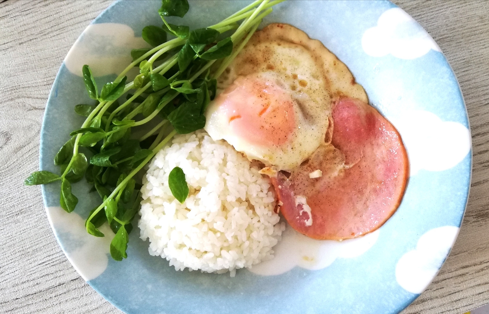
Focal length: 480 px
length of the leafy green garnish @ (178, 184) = 20 millimetres
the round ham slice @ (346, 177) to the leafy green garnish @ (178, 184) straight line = 101 millimetres
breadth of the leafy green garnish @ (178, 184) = 10 millimetres
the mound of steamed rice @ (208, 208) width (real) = 89 millimetres
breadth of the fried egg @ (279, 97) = 80 millimetres
